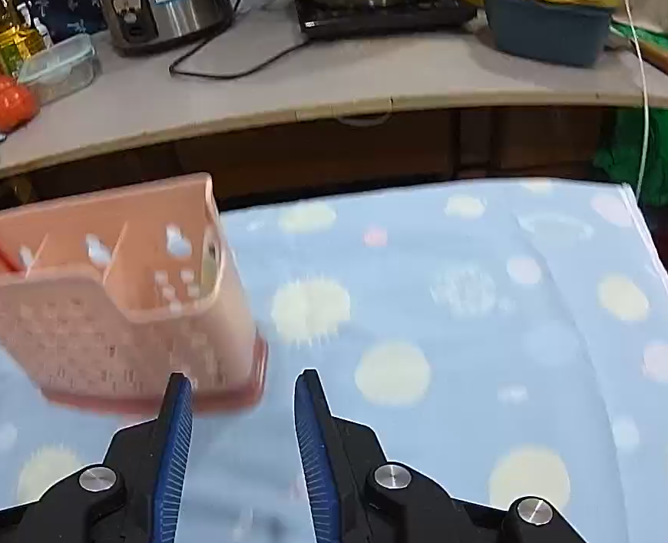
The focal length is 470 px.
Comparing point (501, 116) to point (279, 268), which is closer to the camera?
point (279, 268)

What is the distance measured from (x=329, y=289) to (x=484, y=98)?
0.337 meters

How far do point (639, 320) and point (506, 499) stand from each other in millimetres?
182

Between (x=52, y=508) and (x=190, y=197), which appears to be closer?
(x=52, y=508)

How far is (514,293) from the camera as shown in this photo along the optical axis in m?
0.353

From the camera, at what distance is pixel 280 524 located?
9.86 inches

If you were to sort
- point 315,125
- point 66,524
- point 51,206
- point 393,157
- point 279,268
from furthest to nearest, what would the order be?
1. point 393,157
2. point 315,125
3. point 279,268
4. point 51,206
5. point 66,524

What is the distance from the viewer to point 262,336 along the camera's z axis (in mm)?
347

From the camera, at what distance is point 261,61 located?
0.663 meters

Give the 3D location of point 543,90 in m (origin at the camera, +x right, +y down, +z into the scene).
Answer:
(0.275, -0.223, 0.532)

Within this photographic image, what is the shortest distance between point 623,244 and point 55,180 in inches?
31.44

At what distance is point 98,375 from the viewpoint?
0.282 meters

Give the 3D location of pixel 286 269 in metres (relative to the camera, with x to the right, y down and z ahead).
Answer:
(-0.039, -0.002, 0.396)

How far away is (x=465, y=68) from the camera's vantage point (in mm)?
581

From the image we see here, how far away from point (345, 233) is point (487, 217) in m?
0.131

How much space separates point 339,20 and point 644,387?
0.624 meters

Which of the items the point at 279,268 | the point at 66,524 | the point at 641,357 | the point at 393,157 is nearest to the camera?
the point at 66,524

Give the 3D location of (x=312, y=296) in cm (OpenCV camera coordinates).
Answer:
(-1.6, 2.0, 37.1)

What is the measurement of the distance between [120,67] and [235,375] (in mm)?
708

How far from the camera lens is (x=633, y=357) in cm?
29.8

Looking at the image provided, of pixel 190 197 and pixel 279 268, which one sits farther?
pixel 279 268

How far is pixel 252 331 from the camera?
308 mm

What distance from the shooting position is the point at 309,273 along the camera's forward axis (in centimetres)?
38.8
